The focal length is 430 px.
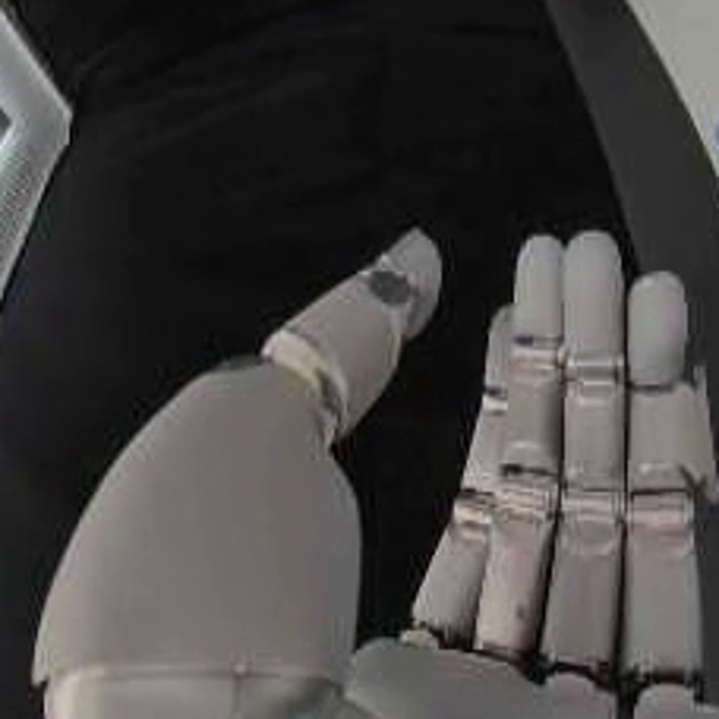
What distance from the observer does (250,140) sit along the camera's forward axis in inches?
43.19

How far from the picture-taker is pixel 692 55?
207 mm

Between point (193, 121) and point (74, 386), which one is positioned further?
point (193, 121)

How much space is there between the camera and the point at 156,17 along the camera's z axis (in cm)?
140.5

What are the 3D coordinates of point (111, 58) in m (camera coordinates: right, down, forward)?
(-1.055, -1.029, 1.512)

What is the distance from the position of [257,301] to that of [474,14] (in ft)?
2.788

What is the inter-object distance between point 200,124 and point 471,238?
919mm

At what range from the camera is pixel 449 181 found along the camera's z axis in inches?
32.97

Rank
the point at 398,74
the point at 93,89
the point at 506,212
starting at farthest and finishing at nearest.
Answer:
the point at 93,89 → the point at 398,74 → the point at 506,212

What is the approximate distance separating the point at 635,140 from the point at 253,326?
2.352 feet

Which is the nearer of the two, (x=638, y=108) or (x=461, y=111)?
(x=638, y=108)

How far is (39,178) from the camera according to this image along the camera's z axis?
4.755 feet

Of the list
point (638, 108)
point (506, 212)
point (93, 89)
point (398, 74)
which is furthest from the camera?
point (93, 89)

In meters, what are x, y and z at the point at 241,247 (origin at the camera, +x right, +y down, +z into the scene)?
(-0.270, -0.206, 0.960)

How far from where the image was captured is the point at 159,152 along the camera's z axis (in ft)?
4.084

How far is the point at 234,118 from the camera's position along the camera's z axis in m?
1.163

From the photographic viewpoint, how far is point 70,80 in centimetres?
159.0

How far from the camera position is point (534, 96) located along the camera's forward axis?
840 millimetres

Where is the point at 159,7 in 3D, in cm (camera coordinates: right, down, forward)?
(-78.6, -109.5, 138.4)

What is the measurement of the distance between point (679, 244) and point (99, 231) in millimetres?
1435

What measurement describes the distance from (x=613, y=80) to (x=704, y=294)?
0.242 meters

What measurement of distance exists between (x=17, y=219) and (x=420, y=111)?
146.4 centimetres
